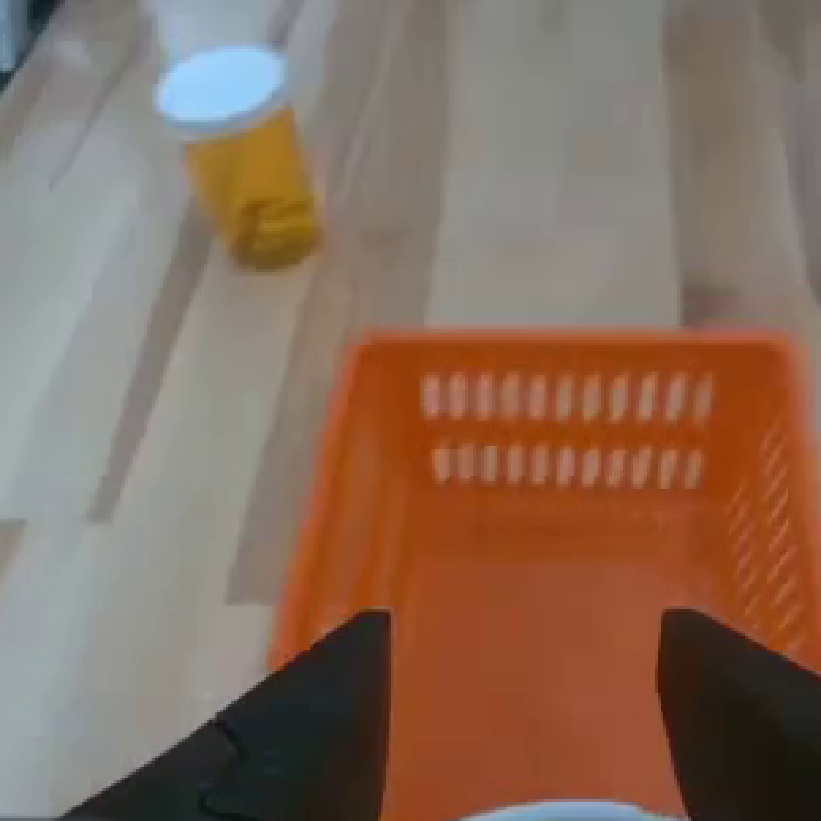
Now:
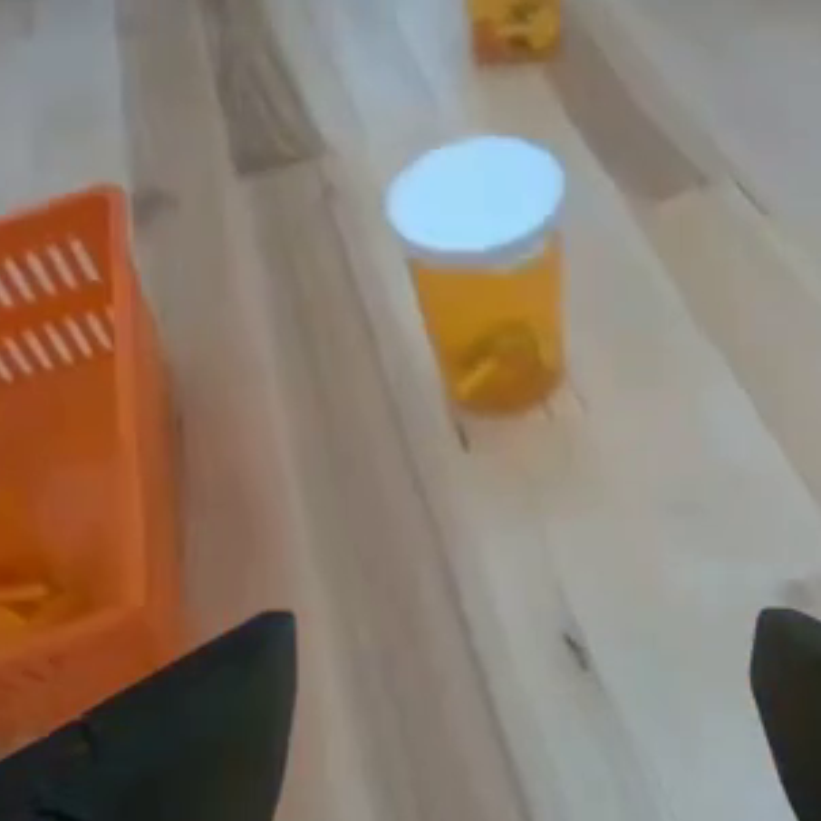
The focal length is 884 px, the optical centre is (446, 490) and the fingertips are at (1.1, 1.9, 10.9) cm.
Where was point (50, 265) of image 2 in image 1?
[664, 391]
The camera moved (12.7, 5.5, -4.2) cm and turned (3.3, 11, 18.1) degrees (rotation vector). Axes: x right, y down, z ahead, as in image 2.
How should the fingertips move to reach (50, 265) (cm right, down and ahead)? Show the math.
In image 1: (664, 391)
Lens distortion: small
With the camera's turn undone = (664, 391) rotated by (-3.3, -11, -18.1) degrees = (460, 409)
Disparity in x = 460 - 50 = 410 px
Pixels from centre = 460 - 446 = 14 px
Depth = (focal length * move right - pixels from centre * move ahead) / disparity = (884 * 12.7 - 14 * (-4.2)) / 410 = (11226.8 - (-58.8)) / 410 = 11285.6 / 410 = 27.5 cm
Right of the camera ≈ -12.5 cm
Down from the camera ≈ -7.1 cm
From the fingertips = (right, down, depth) - fingertips = (-12.5, -7.1, 27.5) - (1.1, 1.9, 10.9) = (-13.6, -9.0, 16.6) cm
Between the fingers? no
